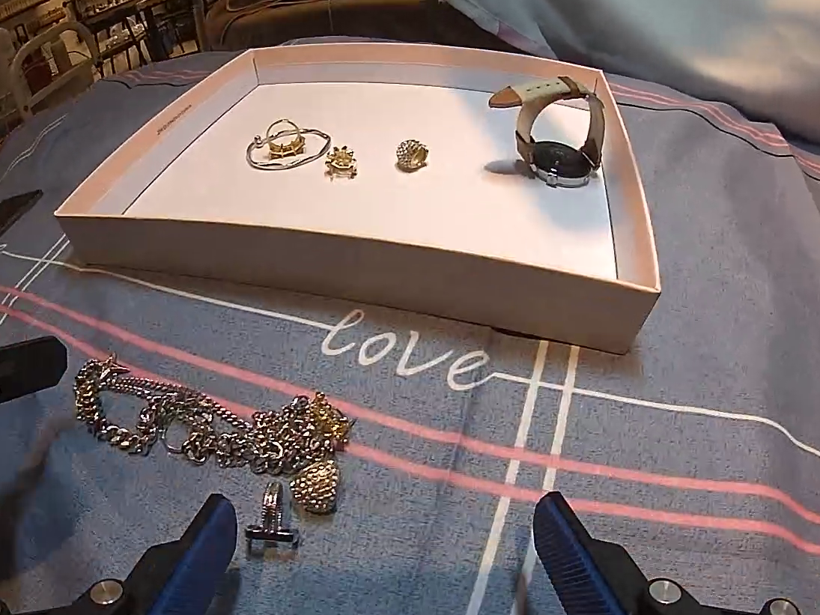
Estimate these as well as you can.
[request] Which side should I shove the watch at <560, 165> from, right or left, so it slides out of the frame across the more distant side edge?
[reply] right
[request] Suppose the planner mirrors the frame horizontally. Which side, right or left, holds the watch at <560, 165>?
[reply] left
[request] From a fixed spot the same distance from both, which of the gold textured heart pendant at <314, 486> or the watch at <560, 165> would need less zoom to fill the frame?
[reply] the watch
